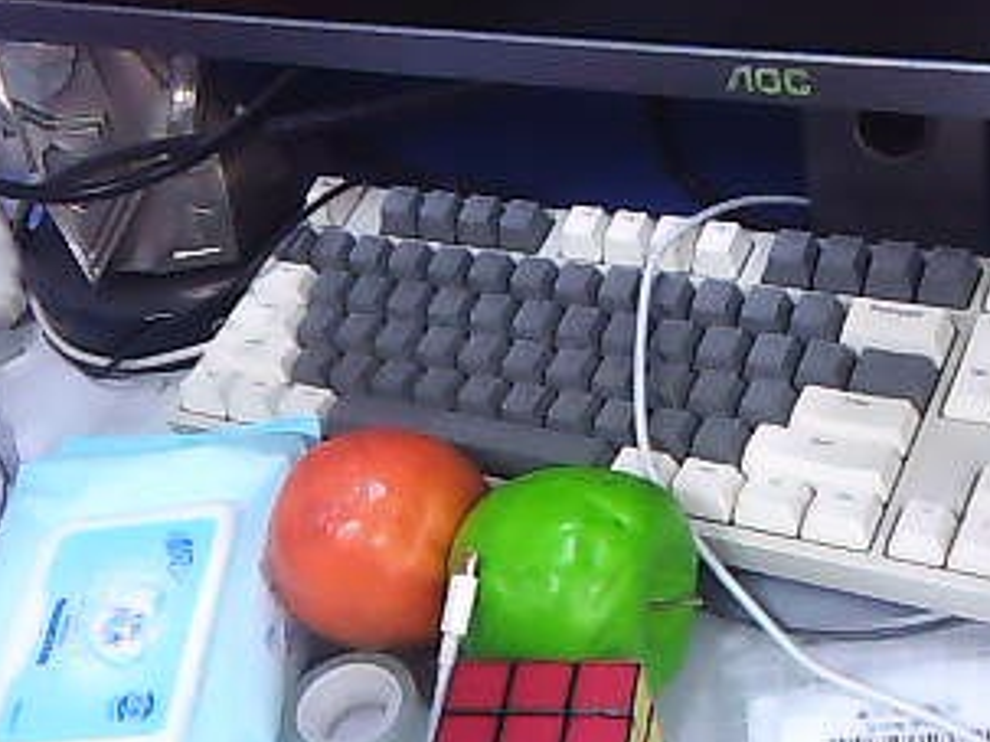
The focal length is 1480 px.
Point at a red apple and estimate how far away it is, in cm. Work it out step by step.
Location: (380, 537)
Edge pixels: (330, 645), (403, 428)
Size in pixels = sqrt((403 - 330)**2 + (645 - 428)**2) = 229 px
Physical size ~ 7.7 cm
Distance from the camera = focal length * physical size / size in pixels = 1480 * 7.7 / 229 = 49.8 cm
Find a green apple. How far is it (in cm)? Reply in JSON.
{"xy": [576, 570], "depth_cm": 43.9}
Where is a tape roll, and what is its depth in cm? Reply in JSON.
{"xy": [357, 707], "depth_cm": 49.9}
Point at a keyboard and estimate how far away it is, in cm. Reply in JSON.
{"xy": [887, 410], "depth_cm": 49.7}
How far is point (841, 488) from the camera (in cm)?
48.3
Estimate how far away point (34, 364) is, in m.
0.689
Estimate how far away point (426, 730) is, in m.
0.497
